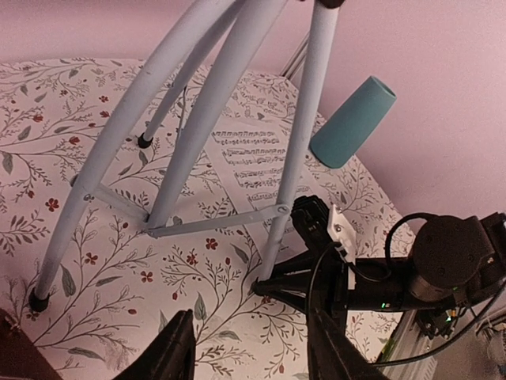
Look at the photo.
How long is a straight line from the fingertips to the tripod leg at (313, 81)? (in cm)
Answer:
13.1
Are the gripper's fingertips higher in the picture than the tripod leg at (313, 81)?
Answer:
no
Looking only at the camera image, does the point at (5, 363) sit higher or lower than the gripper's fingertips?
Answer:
lower
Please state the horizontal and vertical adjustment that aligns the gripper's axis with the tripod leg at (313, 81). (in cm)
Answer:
right by 3.6, up by 7.9
